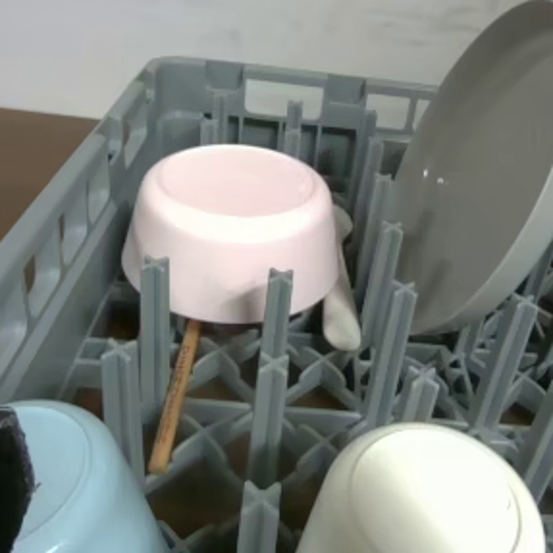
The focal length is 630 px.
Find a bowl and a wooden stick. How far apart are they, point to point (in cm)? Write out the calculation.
Bowl: pixel (237, 228), depth ≈ 30.1 cm
Wooden stick: pixel (172, 394), depth ≈ 28.9 cm
Difference across the image ≈ 8.2 cm
Depth difference = 30.1 − 28.9 = 1.2 cm
Total distance = √(difference across the image² + depth difference²) = √(8.2² + 1.2²) = 8.3 cm
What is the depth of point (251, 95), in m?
0.51
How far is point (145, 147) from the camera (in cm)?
43.5
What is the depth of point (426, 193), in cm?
39.6
